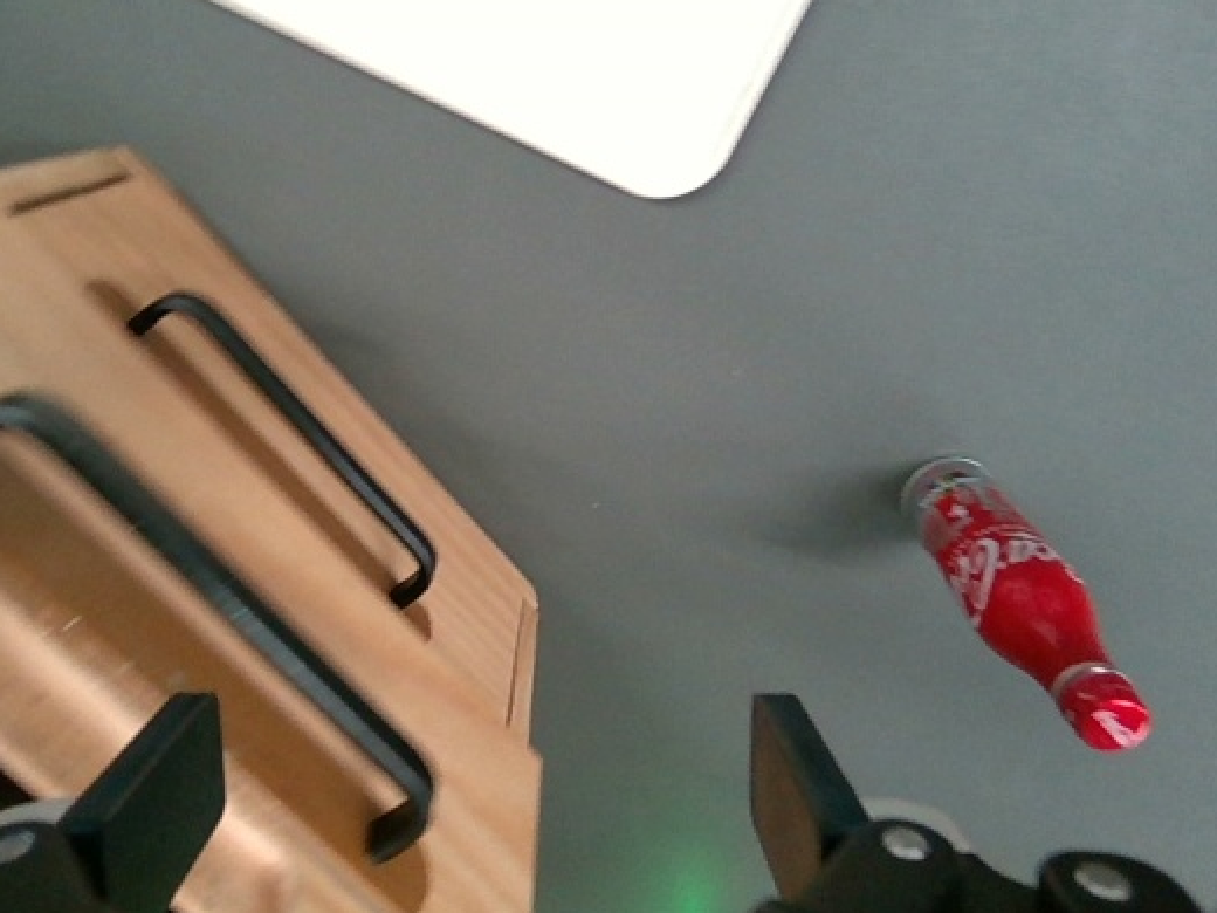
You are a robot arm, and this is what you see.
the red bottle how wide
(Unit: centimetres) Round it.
5 centimetres
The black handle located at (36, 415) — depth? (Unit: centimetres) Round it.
24 centimetres
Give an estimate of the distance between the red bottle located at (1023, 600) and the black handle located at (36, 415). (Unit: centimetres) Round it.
40 centimetres
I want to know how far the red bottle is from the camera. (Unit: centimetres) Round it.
40 centimetres
